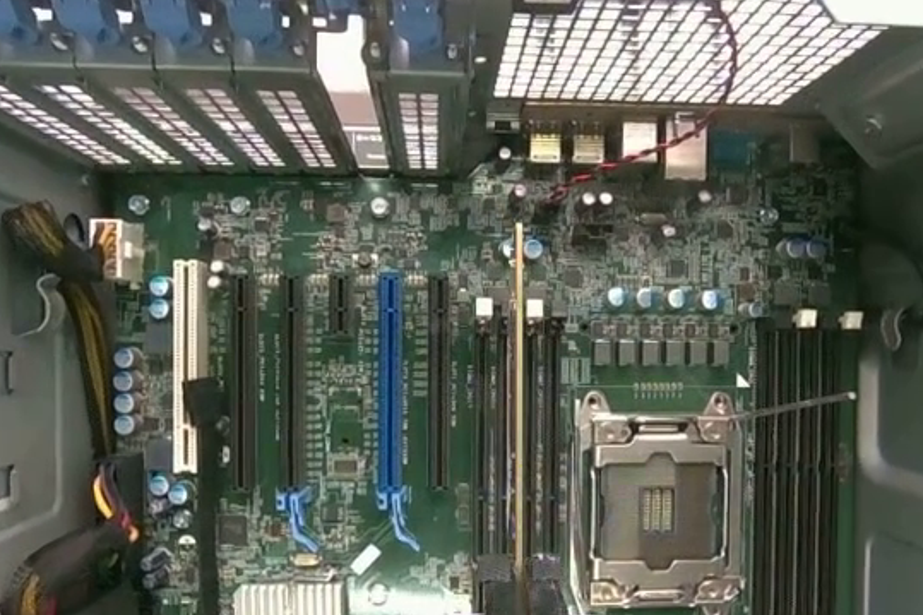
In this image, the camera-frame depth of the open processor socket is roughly 29.3 cm.
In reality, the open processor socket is 7.6 cm wide.
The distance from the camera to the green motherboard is 28.7 cm.
